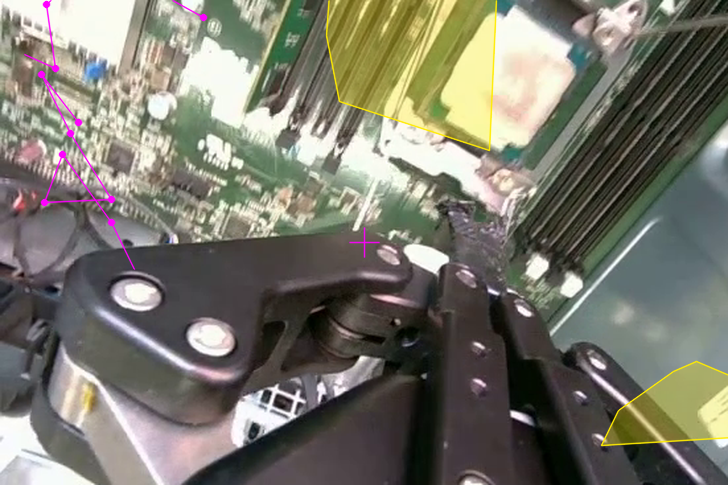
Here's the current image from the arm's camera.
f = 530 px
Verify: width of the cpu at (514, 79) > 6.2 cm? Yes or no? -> no
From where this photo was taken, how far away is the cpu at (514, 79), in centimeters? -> about 20.7 cm
